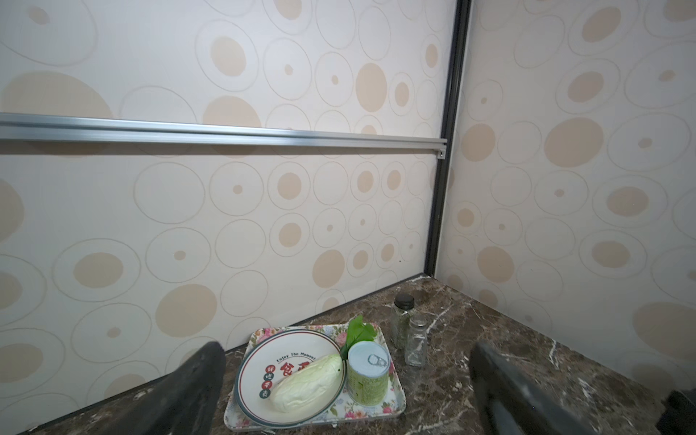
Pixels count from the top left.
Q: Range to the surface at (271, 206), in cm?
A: 54.6 centimetres.
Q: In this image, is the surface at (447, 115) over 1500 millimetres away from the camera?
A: No.
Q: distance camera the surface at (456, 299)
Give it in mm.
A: 730 millimetres.
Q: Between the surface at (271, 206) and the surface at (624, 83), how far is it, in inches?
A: 30.5 inches.
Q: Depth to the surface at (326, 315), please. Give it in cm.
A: 63.8 centimetres.
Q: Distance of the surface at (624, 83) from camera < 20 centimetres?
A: No.
